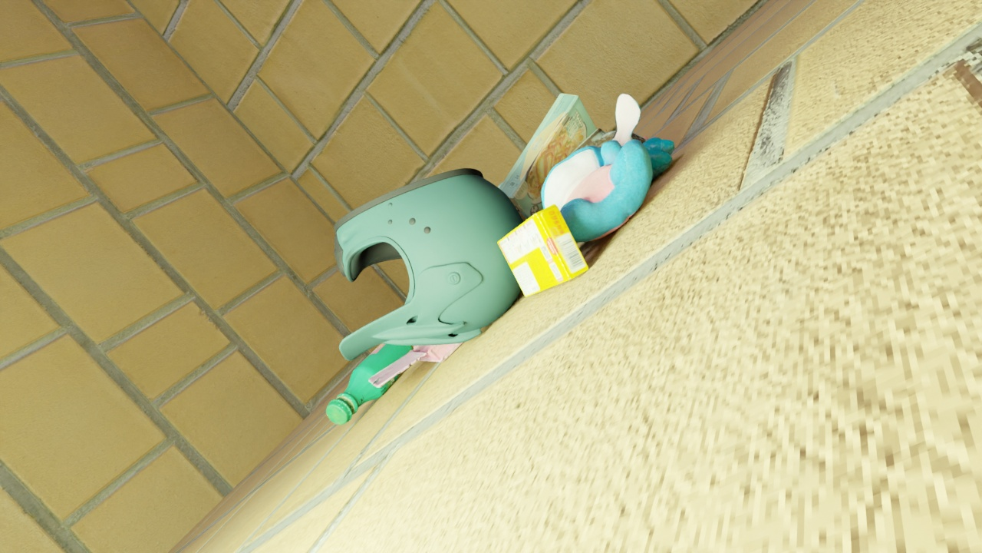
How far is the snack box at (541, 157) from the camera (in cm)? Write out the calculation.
Endpoints: (582, 104), (513, 203)
True span ≈ 18.8 cm
Span in the image = √((582 − 513)² + (203 − 104)²) = 121 px
Focal length ≈ 700 px
Distance from the camera = focal length × true span / span in the image = 700 × 18.8 / 121 = 108.8 cm
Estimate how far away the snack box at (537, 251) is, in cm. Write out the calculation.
Endpoints: (531, 215), (565, 282)
True span ≈ 8.2 cm
Span in the image = √((565 − 531)² + (282 − 215)²) = 75 px
Distance from the camera = focal length × true span / span in the image = 700 × 8.2 / 75 = 76.5 cm
